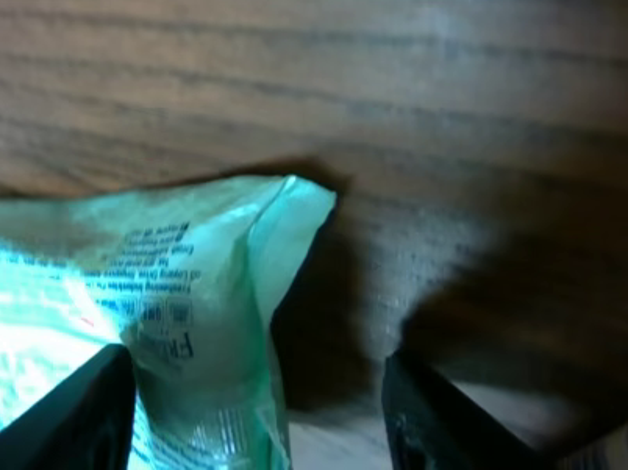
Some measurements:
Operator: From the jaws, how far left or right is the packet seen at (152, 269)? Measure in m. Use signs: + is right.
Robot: -0.021
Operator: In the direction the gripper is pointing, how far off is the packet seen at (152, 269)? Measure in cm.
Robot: 1.0
